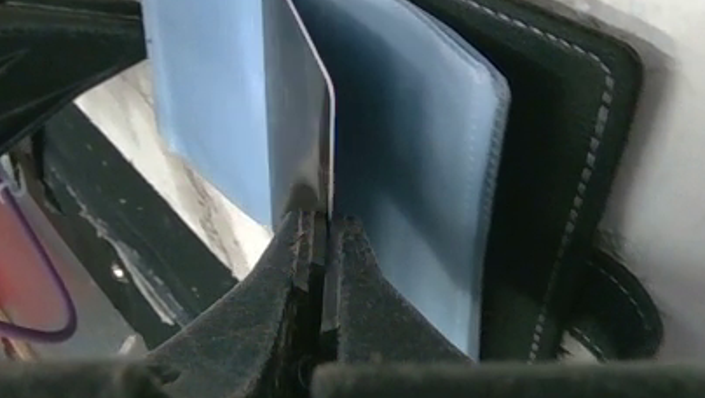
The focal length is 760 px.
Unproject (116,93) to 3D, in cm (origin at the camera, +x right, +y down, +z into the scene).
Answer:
(-9.1, -4.1, 29.0)

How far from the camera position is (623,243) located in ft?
0.43

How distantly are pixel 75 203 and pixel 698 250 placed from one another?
12.93 inches

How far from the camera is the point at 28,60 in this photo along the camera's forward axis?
21.9cm

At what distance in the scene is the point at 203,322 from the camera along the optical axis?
92 millimetres

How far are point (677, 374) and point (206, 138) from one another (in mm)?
191

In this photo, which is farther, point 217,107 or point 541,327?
point 217,107

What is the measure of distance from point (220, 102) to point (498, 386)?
0.570 ft

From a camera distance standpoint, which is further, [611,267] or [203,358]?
[611,267]

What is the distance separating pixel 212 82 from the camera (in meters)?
0.20

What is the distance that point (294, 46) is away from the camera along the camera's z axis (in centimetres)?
15.3

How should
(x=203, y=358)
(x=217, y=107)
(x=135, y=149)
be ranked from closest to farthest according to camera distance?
1. (x=203, y=358)
2. (x=217, y=107)
3. (x=135, y=149)

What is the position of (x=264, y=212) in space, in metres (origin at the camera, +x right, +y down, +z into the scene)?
(-0.024, 0.003, 0.207)

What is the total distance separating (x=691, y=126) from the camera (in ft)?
0.36

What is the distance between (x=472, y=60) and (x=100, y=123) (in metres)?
0.23

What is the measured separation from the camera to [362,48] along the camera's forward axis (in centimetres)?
14.5

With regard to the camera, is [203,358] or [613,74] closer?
[203,358]

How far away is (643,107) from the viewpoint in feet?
0.38

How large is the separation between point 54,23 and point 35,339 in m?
0.23

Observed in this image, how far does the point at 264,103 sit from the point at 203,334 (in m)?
0.10

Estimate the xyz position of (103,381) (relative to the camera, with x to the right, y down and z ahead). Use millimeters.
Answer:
(-11, 8, 34)

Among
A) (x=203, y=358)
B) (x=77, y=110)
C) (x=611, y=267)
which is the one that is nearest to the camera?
(x=203, y=358)

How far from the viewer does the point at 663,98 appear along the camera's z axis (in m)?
0.11
